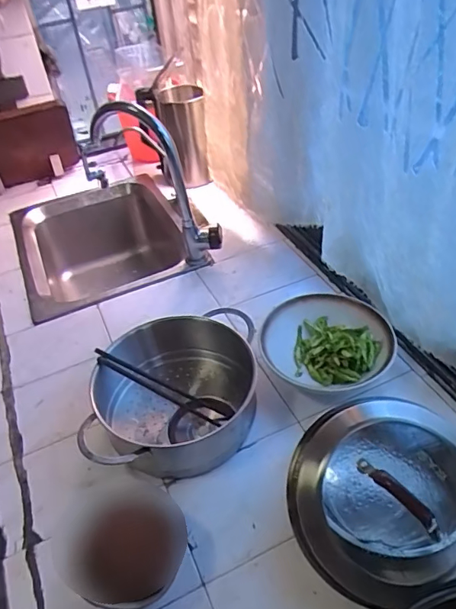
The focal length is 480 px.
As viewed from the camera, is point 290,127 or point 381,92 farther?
point 290,127

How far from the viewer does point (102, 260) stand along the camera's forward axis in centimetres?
141.6

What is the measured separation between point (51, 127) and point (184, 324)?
785 mm

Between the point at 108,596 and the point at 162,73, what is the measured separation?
3.483 feet

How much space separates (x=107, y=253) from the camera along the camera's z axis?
1430 millimetres

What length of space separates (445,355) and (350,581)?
0.35 m

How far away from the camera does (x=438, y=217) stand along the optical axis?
627 mm

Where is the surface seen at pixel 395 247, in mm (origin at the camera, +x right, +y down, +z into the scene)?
(254, -86, 731)

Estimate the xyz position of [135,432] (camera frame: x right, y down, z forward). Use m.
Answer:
(-0.146, 0.202, 0.762)

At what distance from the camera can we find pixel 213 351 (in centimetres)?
83.5

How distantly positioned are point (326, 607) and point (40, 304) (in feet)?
2.48

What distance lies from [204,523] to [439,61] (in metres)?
0.65

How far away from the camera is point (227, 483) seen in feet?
2.26

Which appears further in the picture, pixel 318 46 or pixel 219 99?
pixel 219 99

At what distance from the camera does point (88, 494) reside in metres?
0.68

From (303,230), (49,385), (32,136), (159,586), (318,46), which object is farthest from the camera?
(32,136)

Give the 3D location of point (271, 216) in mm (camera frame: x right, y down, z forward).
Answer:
(95, -195, 1065)

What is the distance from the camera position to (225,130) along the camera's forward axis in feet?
3.60

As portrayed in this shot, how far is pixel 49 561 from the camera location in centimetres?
62.3

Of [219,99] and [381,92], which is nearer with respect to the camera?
[381,92]

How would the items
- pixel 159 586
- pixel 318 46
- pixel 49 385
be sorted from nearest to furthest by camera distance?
1. pixel 159 586
2. pixel 318 46
3. pixel 49 385

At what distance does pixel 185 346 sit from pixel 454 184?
0.48m

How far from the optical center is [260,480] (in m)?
0.69
